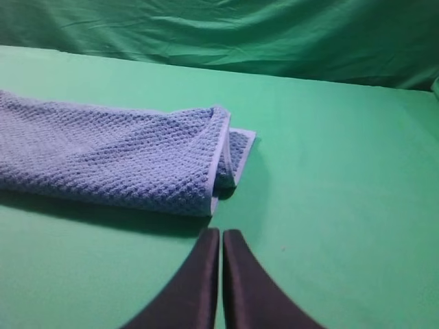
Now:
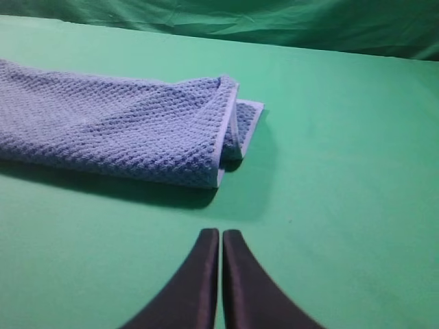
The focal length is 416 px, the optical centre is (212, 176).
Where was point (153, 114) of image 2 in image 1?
[148, 143]
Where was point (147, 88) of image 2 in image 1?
[142, 117]
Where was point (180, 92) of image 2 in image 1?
[174, 122]
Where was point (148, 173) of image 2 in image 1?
[142, 202]
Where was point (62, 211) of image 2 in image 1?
[56, 241]
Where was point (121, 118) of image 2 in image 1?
[116, 148]
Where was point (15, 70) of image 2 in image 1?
[12, 101]
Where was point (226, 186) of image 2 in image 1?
[219, 214]
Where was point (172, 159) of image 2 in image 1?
[166, 188]
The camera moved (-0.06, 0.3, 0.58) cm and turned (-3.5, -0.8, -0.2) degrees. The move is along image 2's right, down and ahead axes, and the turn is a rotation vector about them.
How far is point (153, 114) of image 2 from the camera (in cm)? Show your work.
Same point in image 1: (148, 143)
Lens distortion: small
Without the rotation = (148, 143) rotated by (3.5, 0.8, 0.2) degrees = (154, 117)
Parallax in y = 117 - 114 = 3 px, too small to triangulate
Estimated depth ≈ 45.4 cm
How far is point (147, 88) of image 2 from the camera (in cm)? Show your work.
Same point in image 1: (142, 117)
Lens distortion: small
Without the rotation = (142, 117) rotated by (3.5, 0.8, 0.2) degrees = (148, 91)
Parallax in y = 91 - 88 = 3 px, too small to triangulate
Estimated depth ≈ 49.3 cm
